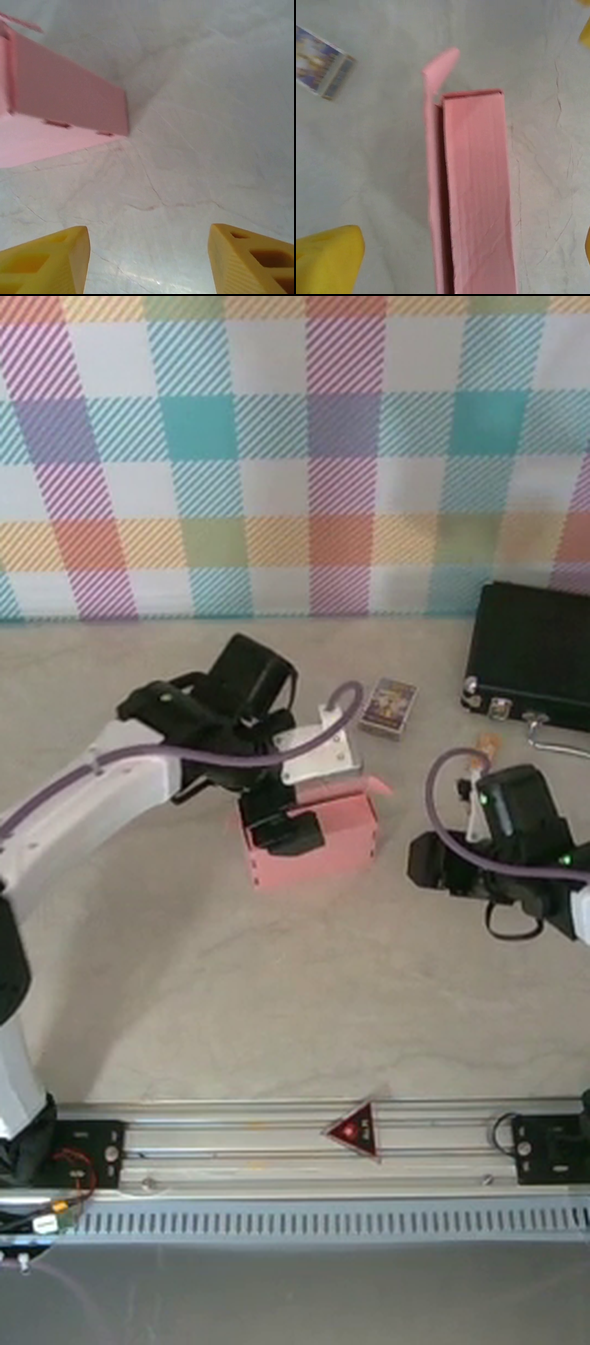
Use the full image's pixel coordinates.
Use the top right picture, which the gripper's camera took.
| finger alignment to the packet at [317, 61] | Left: 179 millimeters, up: 41 millimeters. |
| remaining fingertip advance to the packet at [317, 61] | 223 millimeters. |
